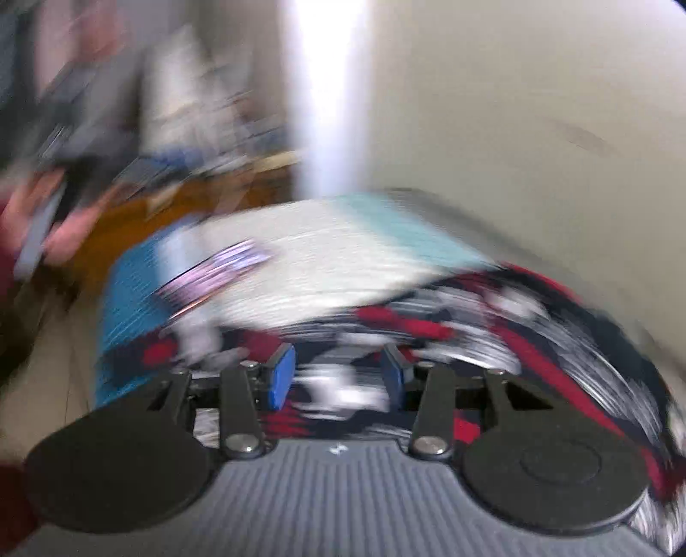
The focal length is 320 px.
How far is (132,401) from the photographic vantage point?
0.065 m

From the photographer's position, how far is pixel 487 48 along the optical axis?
380 millimetres

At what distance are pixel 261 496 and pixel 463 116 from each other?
0.610 metres

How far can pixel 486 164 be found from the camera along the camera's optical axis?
0.510 m

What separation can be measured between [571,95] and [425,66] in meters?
0.288

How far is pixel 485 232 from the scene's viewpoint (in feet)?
1.900

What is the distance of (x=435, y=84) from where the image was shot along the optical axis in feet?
1.639

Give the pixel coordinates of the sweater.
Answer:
(514, 326)

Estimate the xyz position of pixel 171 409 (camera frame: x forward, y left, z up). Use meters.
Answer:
(0.067, 0.045, -0.032)

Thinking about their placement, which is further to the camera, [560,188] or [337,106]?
[337,106]

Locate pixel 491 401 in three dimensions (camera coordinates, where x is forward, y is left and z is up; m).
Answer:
(0.074, -0.038, -0.031)

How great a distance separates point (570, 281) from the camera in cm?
46.1

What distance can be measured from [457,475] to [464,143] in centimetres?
59.6

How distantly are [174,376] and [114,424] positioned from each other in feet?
0.102

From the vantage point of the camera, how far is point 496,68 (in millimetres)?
392

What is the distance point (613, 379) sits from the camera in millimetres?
297

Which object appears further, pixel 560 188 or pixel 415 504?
pixel 560 188

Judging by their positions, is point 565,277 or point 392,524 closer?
point 392,524
